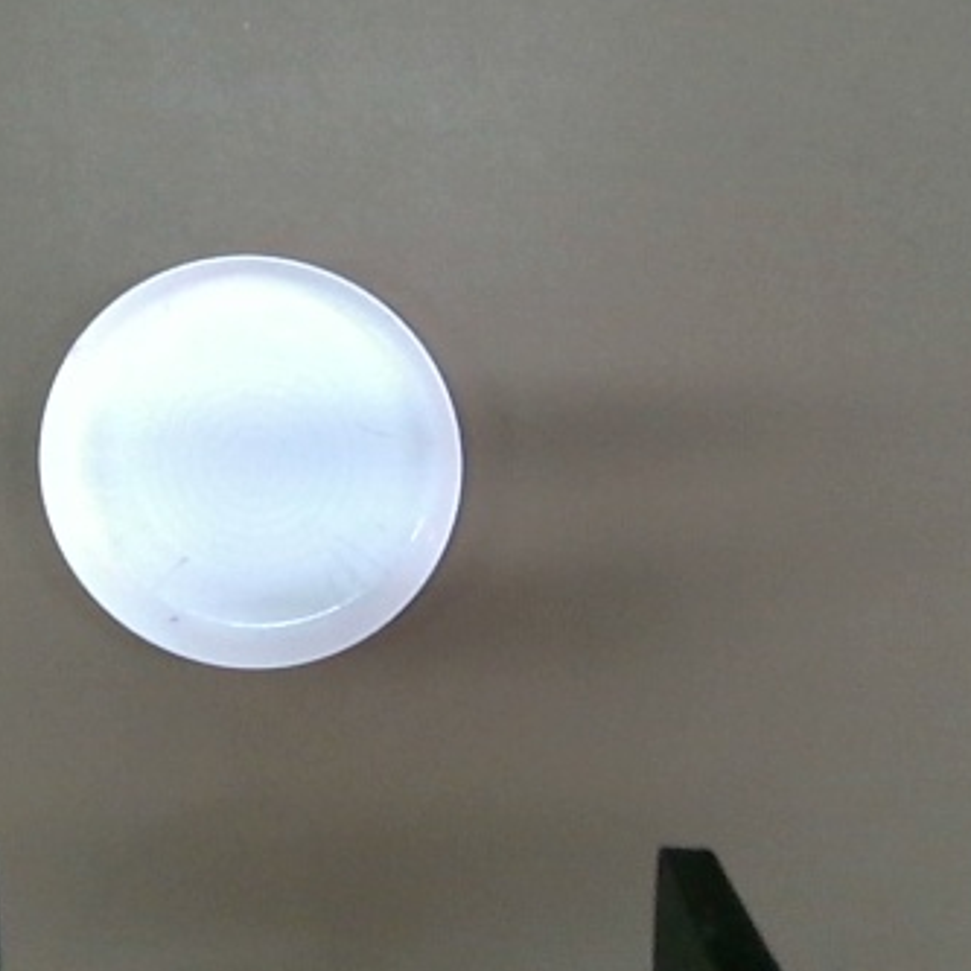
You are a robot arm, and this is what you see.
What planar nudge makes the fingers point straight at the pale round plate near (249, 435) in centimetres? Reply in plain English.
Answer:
Relative to where the gripper currently aims, the pale round plate lies 5.8 centimeters to the left and 3.1 centimeters up.
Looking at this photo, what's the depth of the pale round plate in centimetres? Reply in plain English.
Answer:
The distance from the camera to the pale round plate comes out to 51.1 centimeters.
